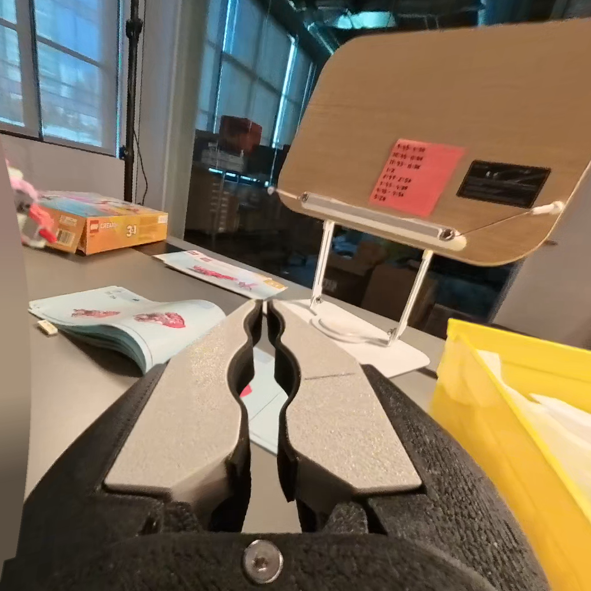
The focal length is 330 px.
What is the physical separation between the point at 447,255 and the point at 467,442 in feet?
0.719

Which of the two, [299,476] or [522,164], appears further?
[522,164]

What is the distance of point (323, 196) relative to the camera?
47.5 centimetres

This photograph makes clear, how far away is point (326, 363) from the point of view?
0.096 m

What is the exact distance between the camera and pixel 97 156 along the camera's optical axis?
3156mm

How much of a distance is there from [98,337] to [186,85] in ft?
12.800

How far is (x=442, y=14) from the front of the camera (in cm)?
395.9

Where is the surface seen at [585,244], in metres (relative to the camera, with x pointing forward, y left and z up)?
(3.351, -2.590, 0.412)

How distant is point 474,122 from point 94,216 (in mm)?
534

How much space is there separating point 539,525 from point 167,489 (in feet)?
0.522

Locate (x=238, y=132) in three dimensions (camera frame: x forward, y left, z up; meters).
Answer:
(4.043, 0.711, 1.840)

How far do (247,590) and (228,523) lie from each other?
0.522 ft

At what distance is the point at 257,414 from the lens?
0.266 metres

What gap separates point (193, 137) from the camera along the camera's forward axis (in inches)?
144.02

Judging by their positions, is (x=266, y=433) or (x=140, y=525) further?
(x=266, y=433)

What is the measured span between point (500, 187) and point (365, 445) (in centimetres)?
38.2

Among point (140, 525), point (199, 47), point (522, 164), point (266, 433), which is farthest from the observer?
point (199, 47)

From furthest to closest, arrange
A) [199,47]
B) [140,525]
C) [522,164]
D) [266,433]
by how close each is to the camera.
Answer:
1. [199,47]
2. [522,164]
3. [266,433]
4. [140,525]

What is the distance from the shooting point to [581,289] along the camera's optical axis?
133.56 inches

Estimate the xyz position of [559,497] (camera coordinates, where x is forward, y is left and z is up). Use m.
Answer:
(0.130, -0.101, -0.080)

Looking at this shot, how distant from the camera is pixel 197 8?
10.882 ft

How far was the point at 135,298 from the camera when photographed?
42.2cm

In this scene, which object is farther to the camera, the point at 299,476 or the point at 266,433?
the point at 266,433
